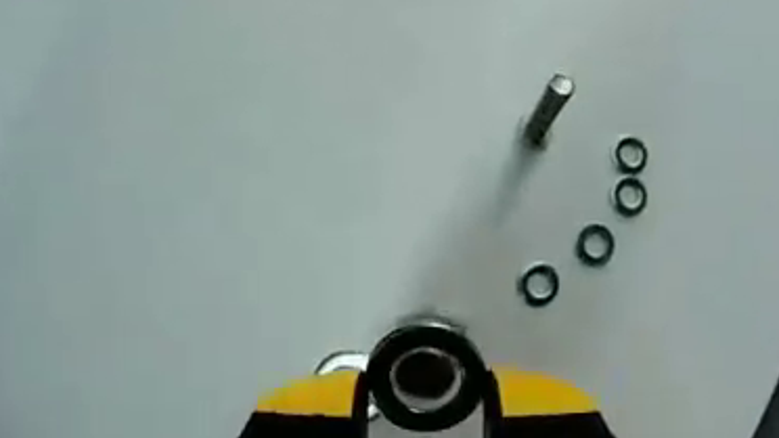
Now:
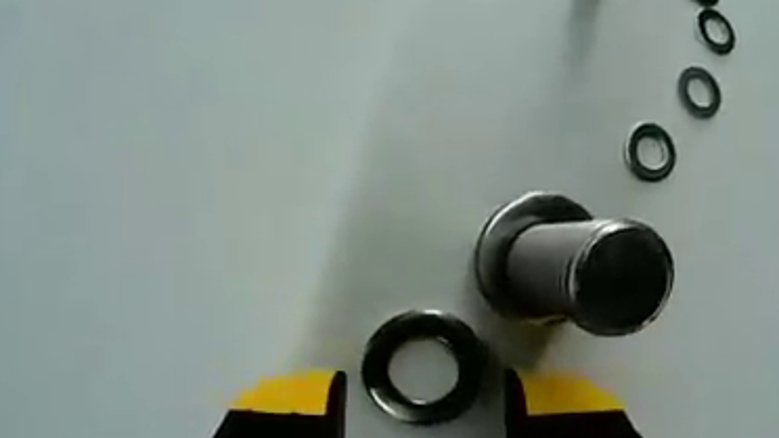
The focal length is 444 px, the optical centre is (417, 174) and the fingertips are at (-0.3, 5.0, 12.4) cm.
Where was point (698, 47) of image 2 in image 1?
[607, 208]
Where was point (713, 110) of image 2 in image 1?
[604, 260]
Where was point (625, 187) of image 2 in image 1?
[511, 306]
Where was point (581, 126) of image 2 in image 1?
[490, 259]
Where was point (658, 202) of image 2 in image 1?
[536, 321]
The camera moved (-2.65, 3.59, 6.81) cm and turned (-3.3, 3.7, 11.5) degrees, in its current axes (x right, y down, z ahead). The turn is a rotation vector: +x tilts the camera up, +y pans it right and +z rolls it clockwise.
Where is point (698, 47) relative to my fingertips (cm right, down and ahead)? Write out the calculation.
In image 1: (607, 208)
Lens distortion: too large to triangulate
Depth ≈ 13.9 cm
Right of the camera ≈ 10.7 cm
Down from the camera ≈ -4.8 cm
Offset = (right, down, depth) - fingertips = (10.7, -4.8, 13.9) - (-0.3, 5.0, 12.4) = (11.0, -9.8, 1.5) cm
Between the fingers? no
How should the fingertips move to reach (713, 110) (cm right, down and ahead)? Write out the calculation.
In image 1: (604, 260)
Lens distortion: too large to triangulate
Depth ≈ 13.4 cm
Right of the camera ≈ 10.7 cm
Down from the camera ≈ -2.4 cm
Offset = (right, down, depth) - fingertips = (10.7, -2.4, 13.4) - (-0.3, 5.0, 12.4) = (11.0, -7.4, 1.0) cm
Between the fingers? no
